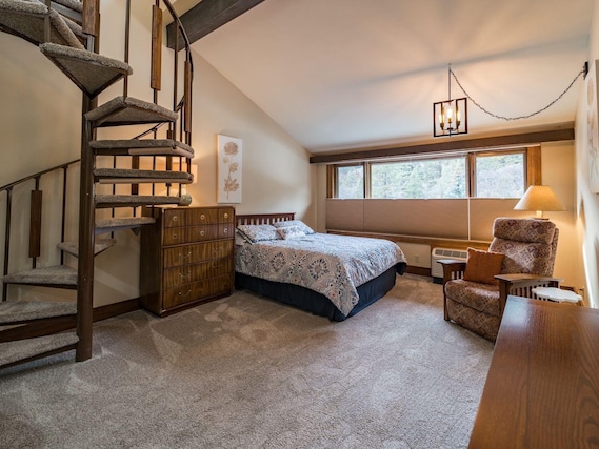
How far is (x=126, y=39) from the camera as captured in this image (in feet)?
6.59

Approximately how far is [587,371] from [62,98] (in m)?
4.15

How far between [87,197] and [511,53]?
4.16 m

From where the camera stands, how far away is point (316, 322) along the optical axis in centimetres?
310

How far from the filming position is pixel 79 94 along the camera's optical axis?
120 inches

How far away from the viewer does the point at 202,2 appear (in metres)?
3.21

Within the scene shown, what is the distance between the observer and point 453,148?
450cm

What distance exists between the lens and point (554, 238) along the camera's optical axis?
2.92 meters

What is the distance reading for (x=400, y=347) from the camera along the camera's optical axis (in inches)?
98.6

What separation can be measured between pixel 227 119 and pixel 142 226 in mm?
2040

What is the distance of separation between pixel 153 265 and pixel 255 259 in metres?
1.19

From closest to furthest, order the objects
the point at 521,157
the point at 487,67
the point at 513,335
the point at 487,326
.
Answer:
the point at 513,335 < the point at 487,326 < the point at 487,67 < the point at 521,157

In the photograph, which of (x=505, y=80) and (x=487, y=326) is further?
(x=505, y=80)

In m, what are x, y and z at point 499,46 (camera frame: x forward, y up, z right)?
(2.86, 1.78, 2.00)

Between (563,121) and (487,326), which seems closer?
(487,326)

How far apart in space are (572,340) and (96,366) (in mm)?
2918

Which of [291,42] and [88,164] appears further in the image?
[291,42]

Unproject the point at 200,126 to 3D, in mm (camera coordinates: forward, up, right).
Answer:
(4118, 1360, -1368)

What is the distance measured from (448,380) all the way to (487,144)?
3.62 metres

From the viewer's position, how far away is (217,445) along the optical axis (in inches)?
60.3

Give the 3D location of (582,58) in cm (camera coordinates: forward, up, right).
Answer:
(281, 165, 281)

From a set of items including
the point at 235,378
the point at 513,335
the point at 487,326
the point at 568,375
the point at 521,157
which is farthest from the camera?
the point at 521,157

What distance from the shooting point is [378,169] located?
5.63m
